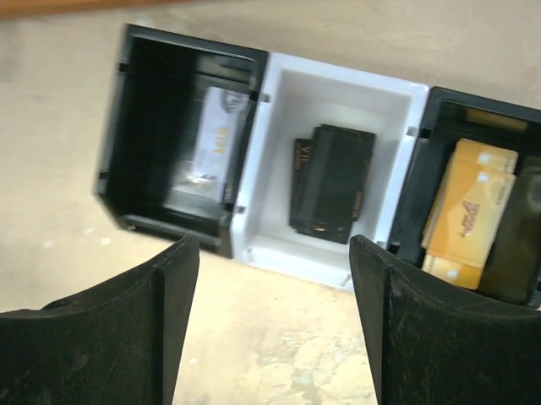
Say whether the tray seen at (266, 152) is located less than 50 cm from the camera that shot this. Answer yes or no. Yes.
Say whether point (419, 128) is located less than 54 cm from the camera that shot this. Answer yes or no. Yes.
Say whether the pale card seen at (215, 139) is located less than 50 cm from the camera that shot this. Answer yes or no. Yes.
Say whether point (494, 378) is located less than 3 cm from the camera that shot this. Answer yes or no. No.
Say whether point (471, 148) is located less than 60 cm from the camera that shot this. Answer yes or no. Yes.
